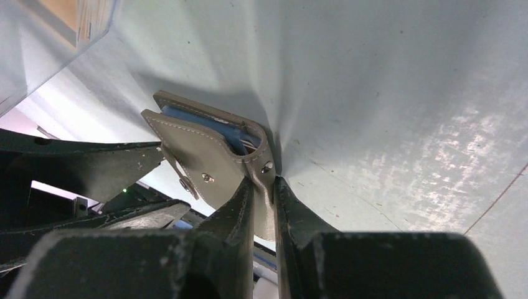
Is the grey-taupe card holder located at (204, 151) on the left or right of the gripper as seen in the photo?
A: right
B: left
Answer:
B: left
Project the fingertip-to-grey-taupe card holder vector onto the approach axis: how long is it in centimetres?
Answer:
0.6 cm
